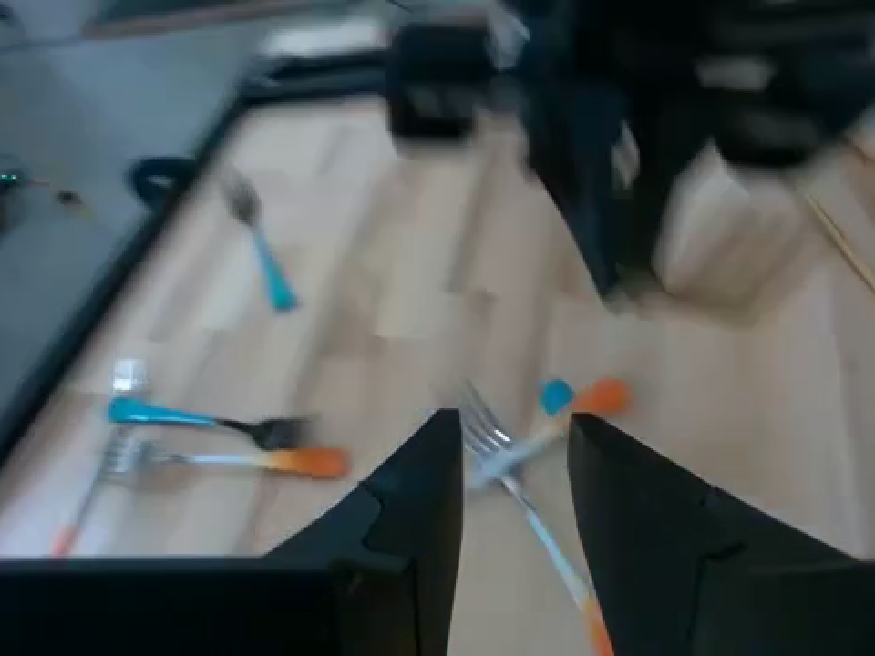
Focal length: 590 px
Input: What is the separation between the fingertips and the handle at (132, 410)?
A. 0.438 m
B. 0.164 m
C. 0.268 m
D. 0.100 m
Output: A
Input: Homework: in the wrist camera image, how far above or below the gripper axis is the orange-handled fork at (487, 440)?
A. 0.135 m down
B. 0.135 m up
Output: A
